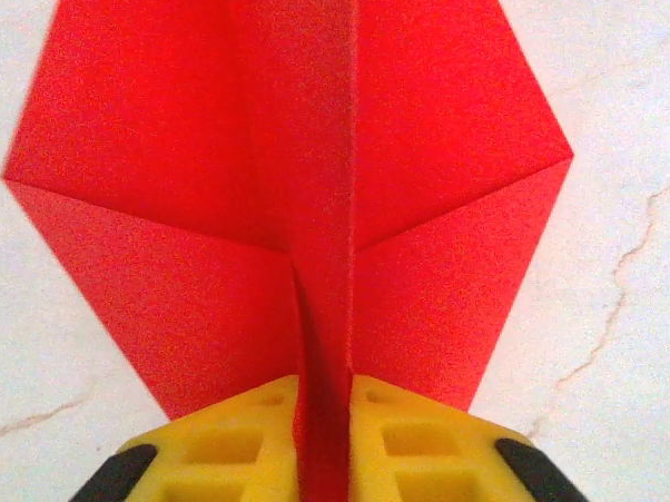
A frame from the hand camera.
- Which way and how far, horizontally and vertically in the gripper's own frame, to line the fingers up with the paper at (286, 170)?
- 0.9 cm to the left / 4.1 cm up
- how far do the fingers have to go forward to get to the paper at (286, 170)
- about 3.0 cm
